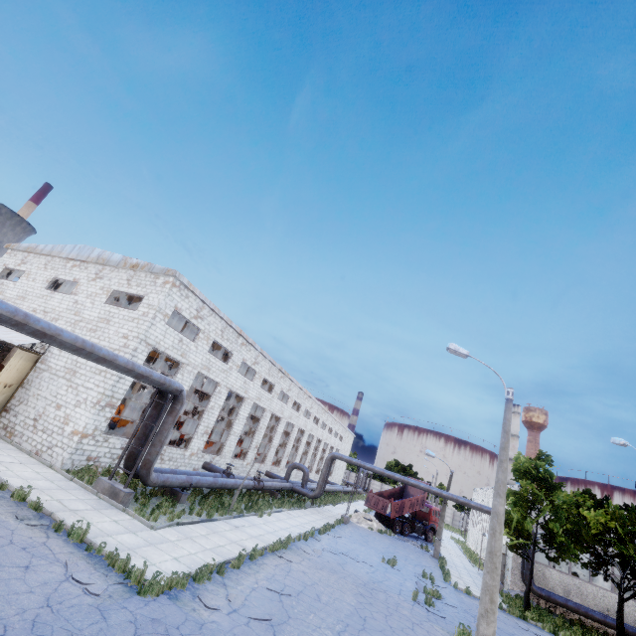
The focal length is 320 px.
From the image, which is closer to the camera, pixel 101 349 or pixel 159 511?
pixel 101 349

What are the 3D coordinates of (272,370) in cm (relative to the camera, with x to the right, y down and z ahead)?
(-459, 530, 3228)

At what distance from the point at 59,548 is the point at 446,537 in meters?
56.1

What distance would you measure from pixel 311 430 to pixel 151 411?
110 feet

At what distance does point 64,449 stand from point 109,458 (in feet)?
7.88

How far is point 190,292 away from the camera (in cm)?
2047

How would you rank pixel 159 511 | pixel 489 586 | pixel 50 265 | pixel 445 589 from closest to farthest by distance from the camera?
pixel 489 586
pixel 159 511
pixel 445 589
pixel 50 265

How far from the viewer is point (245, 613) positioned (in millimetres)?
8883

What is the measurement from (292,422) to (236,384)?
14.9 meters

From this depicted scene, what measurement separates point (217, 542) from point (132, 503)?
13.9 ft

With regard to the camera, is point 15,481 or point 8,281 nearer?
point 15,481

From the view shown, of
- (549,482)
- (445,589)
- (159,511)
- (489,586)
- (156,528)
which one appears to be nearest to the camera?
(489,586)

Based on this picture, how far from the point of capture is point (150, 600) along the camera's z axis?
7918mm

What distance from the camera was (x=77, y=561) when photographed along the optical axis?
8.25 meters

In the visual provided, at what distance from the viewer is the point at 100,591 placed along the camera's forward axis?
24.6 feet

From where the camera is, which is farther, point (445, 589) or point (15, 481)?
point (445, 589)

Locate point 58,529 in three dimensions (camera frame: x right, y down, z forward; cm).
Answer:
(-772, 628, 945)

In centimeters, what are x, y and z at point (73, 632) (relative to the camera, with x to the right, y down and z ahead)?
(-472, 605, 612)

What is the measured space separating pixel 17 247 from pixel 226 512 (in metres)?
26.2

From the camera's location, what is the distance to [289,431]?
129 feet

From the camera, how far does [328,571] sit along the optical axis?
48.0 ft

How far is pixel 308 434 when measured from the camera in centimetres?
4853

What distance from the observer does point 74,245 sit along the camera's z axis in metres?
23.3
